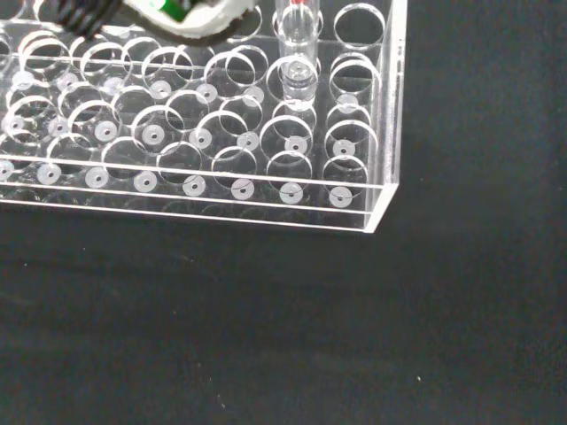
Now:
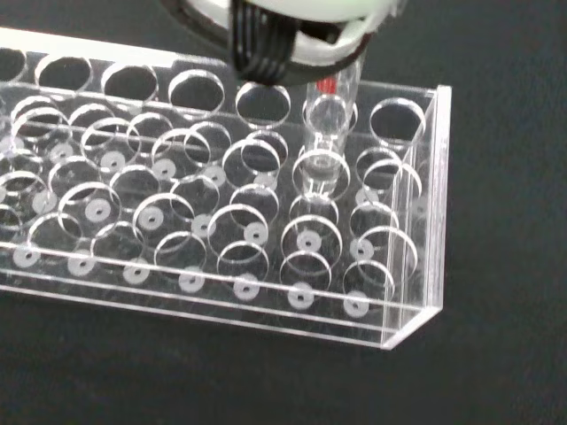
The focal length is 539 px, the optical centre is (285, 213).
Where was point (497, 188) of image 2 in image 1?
[471, 79]
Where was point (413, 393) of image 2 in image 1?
[394, 268]
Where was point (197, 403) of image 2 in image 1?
[207, 289]
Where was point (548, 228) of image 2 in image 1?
[519, 113]
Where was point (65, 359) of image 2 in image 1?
[92, 262]
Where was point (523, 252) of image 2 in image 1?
[494, 138]
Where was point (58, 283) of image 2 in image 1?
[79, 195]
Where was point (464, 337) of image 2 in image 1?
[439, 218]
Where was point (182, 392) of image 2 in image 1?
[194, 282]
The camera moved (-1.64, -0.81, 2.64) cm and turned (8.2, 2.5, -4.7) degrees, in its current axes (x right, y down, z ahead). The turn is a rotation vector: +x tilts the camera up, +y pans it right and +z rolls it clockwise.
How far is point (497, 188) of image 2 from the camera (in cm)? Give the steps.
Match in image 1: (471, 79)
Lens distortion: small
Corrected for the turn = (471, 79) rotated by (-8.2, -2.5, 4.7) degrees = (448, 174)
Parallax in x = 448 - 497 = -49 px
Pixels from centre = 448 - 285 = 163 px
Depth = (focal length × move right - pixels from centre × move ahead) / parallax = (539 × (-1.64) - 163 × 2.64) / (-49) = (-883.96 - 430.32) / (-49) = -1314.28 / (-49) = 26.8 cm
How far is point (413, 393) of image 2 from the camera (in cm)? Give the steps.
Match in image 1: (394, 268)
Lens distortion: small
Corrected for the turn = (394, 268) rotated by (-8.2, -2.5, 4.7) degrees = (364, 355)
Parallax in x = 364 - 413 = -49 px
Pixels from centre = 364 - 285 = 79 px
Depth = (focal length × move right - pixels from centre × move ahead) / parallax = (539 × (-1.64) - 79 × 2.64) / (-49) = (-883.96 - 208.56) / (-49) = -1092.52 / (-49) = 22.3 cm
